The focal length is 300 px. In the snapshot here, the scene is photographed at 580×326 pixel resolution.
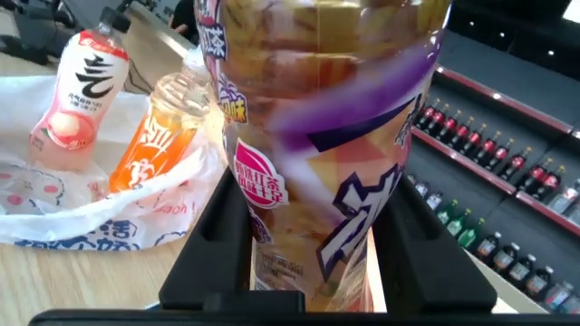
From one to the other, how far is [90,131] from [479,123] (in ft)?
6.31

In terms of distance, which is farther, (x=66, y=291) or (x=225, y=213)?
(x=66, y=291)

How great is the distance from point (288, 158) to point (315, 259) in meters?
0.04

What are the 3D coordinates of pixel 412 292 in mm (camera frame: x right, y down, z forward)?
(29, 30, 68)

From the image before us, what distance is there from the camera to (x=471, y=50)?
185.6 cm

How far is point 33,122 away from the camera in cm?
38.9

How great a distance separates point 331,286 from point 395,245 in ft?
0.10

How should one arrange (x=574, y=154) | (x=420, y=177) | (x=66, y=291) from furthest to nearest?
(x=420, y=177)
(x=574, y=154)
(x=66, y=291)

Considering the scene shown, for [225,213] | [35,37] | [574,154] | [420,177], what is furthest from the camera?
[420,177]

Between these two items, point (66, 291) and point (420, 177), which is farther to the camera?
point (420, 177)

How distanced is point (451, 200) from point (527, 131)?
0.55 metres

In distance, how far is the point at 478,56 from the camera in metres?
1.82

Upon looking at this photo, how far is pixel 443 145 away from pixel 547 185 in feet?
1.74

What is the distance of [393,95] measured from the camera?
0.199 feet

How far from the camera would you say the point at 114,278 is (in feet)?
0.98

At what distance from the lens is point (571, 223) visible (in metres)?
1.46

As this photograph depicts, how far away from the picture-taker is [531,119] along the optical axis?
155.6 cm

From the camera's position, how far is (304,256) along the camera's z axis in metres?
0.09

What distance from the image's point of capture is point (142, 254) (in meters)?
0.34

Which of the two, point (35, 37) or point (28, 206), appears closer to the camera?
point (28, 206)

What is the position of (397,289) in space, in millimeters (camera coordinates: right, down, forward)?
(29, 34, 78)

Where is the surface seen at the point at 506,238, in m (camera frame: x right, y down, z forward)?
(1.317, 0.464, 1.767)

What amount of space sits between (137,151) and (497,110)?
1.92m
